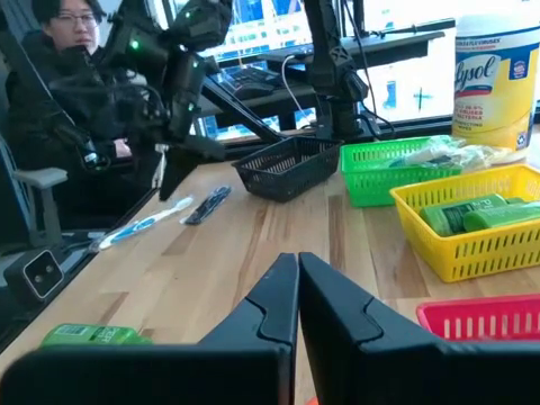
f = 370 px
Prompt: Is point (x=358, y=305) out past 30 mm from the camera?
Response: yes

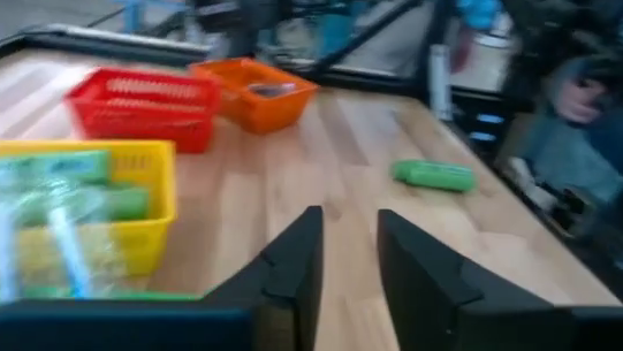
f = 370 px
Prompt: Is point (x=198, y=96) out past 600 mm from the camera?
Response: no

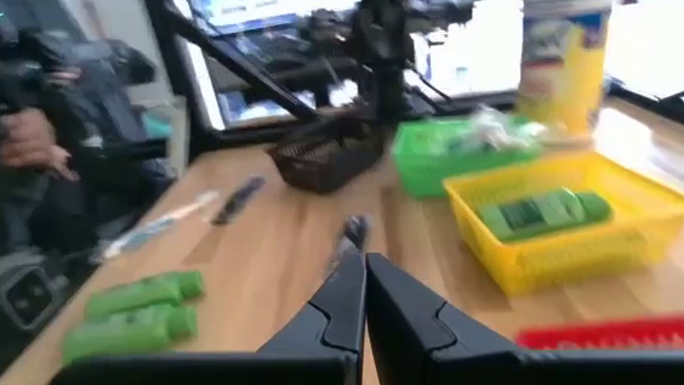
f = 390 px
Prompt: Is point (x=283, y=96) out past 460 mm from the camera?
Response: yes

